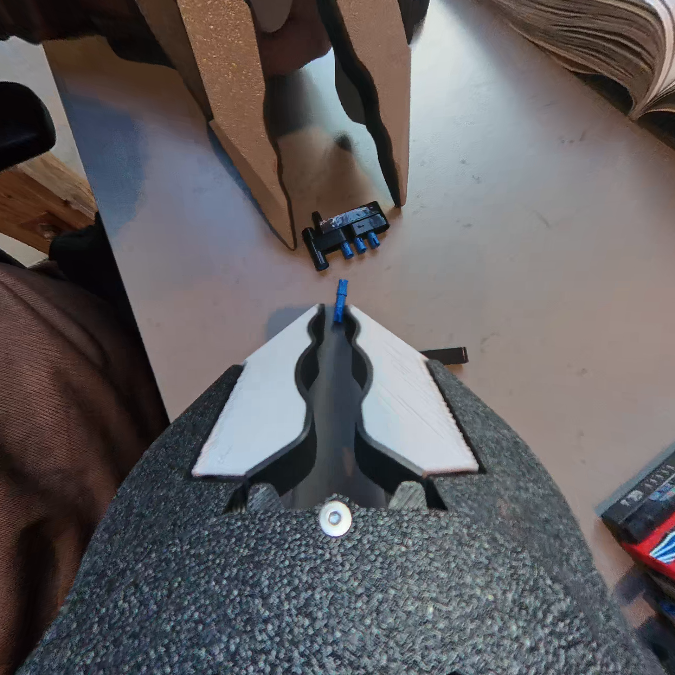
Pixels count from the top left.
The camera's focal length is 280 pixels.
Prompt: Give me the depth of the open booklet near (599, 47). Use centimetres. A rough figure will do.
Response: Roughly 16 centimetres from the viewpoint.

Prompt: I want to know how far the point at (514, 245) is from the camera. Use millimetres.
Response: It's 159 millimetres away.

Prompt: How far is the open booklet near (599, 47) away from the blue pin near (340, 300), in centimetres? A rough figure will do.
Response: roughly 21 centimetres

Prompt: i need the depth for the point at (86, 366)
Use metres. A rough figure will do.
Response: Somewhere near 0.18 metres.

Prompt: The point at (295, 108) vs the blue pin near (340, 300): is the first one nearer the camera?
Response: No

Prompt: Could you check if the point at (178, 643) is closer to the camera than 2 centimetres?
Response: No

